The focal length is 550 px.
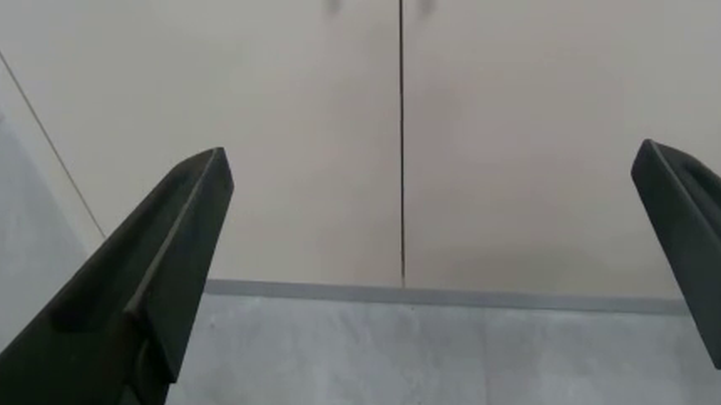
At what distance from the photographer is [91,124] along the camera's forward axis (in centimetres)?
54.0

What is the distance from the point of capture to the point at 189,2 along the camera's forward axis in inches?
17.55

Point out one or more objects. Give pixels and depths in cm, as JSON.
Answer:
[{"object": "grey floor", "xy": [429, 380], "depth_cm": 70.5}]

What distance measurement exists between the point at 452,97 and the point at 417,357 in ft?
1.24

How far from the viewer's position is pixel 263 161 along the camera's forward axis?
0.56 metres

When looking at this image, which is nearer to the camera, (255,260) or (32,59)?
(32,59)

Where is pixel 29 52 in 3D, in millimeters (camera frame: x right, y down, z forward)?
(-288, -131, 490)

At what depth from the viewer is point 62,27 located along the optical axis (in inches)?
18.53

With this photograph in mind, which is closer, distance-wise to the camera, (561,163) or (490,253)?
(561,163)

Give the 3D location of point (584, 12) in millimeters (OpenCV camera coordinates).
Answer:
(180, -153, 428)

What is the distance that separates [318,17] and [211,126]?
158 mm

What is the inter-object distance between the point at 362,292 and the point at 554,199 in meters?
0.31

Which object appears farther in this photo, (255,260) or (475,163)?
(255,260)

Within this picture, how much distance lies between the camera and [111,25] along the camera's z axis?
1.529 feet

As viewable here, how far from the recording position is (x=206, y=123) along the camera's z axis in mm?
530

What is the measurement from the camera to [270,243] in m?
0.64

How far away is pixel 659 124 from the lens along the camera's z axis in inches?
19.68

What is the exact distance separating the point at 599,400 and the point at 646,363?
9.0 cm
